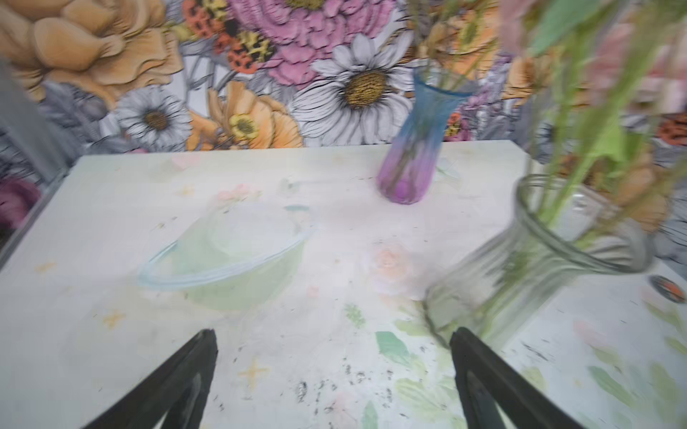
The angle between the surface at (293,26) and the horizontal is 89°.
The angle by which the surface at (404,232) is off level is 0°.
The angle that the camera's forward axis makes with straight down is 44°.
